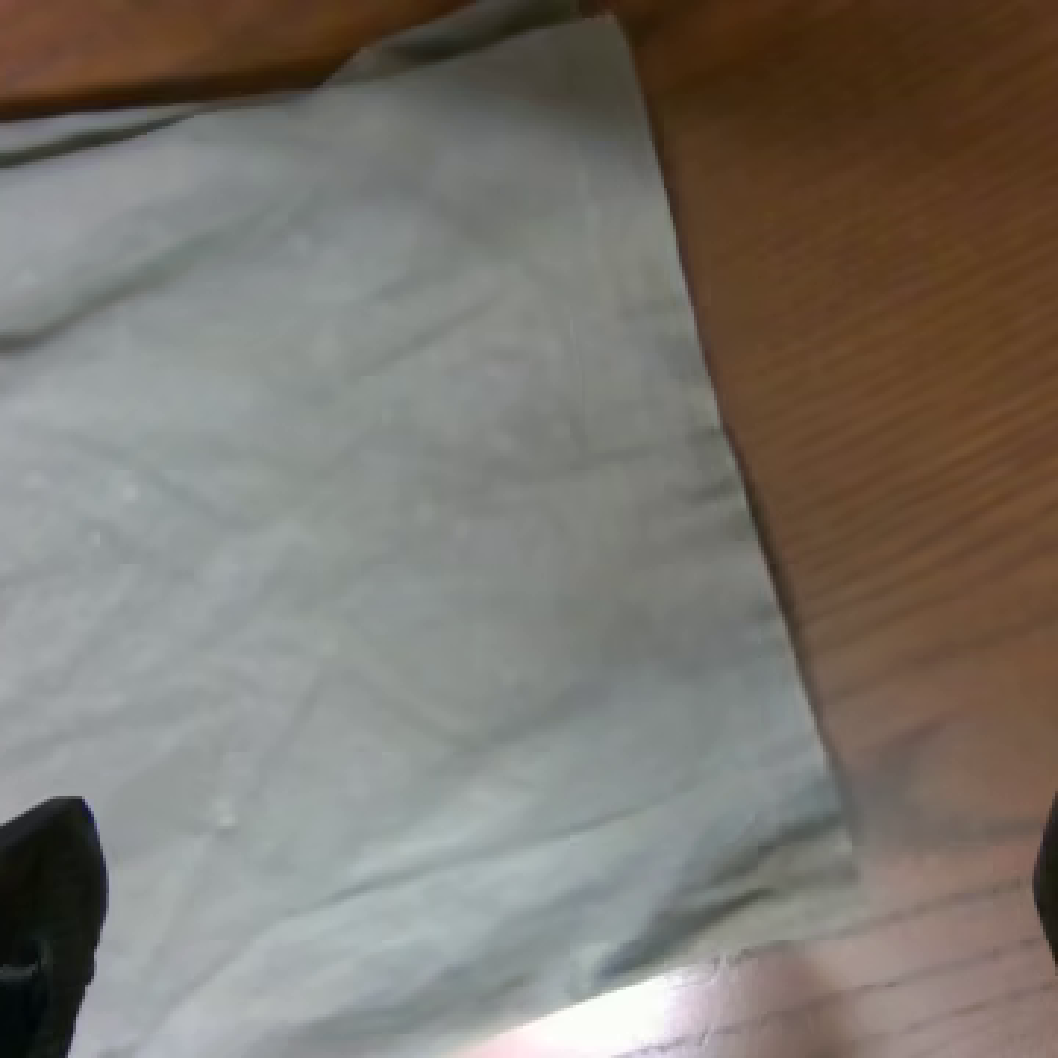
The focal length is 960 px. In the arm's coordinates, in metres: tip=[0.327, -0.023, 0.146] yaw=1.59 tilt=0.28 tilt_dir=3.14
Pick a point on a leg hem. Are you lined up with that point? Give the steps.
Leg hem: at (715, 530)
Spot straight below the gripper: (561, 567)
Offset right in the picture ~ 0.040 m
Offset up in the picture ~ 0.009 m
Picture right, in the arm's axes = (cos(yaw), sin(yaw)) = (cos(1.59), sin(1.59)) = (-0.019, 1.000)
Picture up, in the arm's axes = (-sin(yaw), cos(yaw)) = (-1.000, -0.019)
Move = offset right * picture right + offset up * picture up = 0.040 * (-0.019, 1.000) + 0.009 * (-1.000, -0.019) = (-0.010, 0.040) m
Target = tip + move = (0.327, -0.023) + (-0.010, 0.040) = (0.317, 0.017) m
Distance to move = sqrt((-0.010)**2 + 0.040**2) = 0.041 m
Lined up (within 0.02 m)? 0.041 >= 0.02, so no
